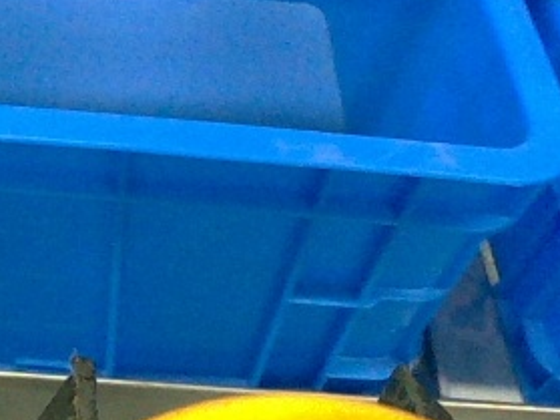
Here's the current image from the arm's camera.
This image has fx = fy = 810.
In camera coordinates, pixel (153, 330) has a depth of 31.5cm.
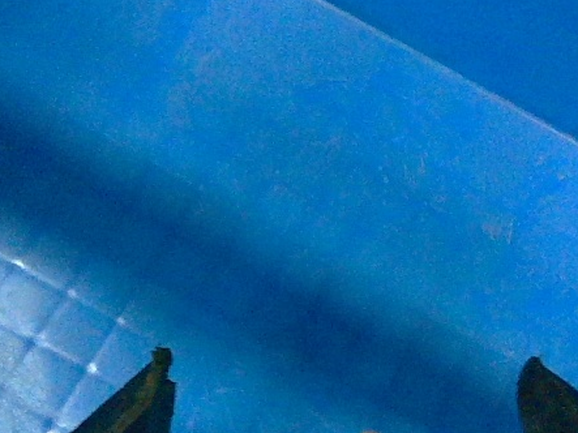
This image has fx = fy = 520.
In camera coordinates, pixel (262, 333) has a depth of 20.9cm.
